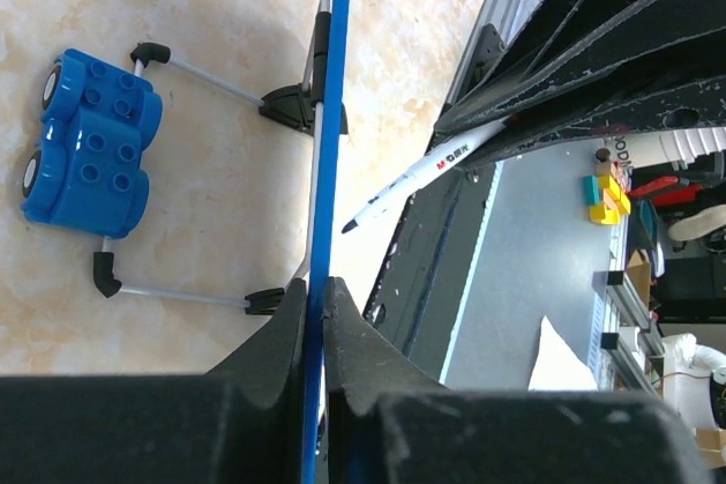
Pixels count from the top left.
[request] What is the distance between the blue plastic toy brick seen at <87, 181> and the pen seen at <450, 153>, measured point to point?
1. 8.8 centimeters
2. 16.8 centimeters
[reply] 2.
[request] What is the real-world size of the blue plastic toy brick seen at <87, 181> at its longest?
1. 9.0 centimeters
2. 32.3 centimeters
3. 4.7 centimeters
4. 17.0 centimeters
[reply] 1.
